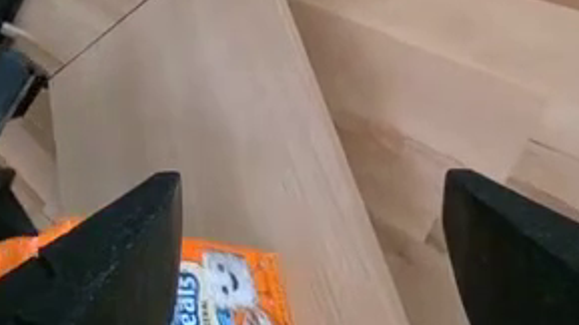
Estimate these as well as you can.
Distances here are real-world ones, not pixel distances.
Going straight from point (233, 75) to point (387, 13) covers 97 mm.
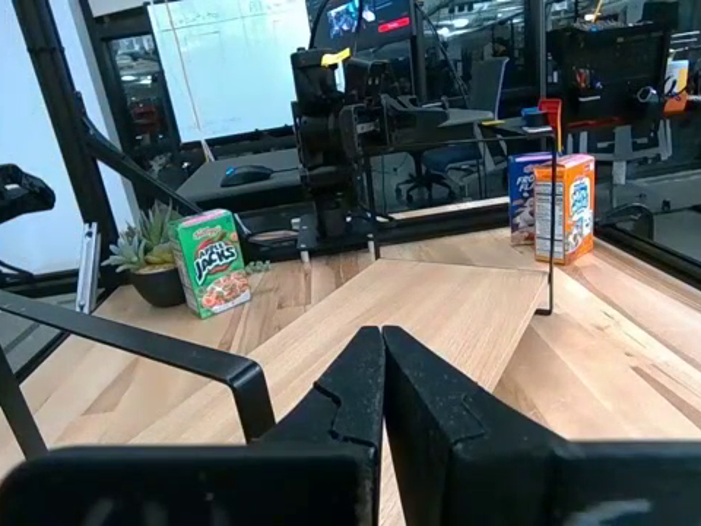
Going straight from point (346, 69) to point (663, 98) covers 2190 mm.
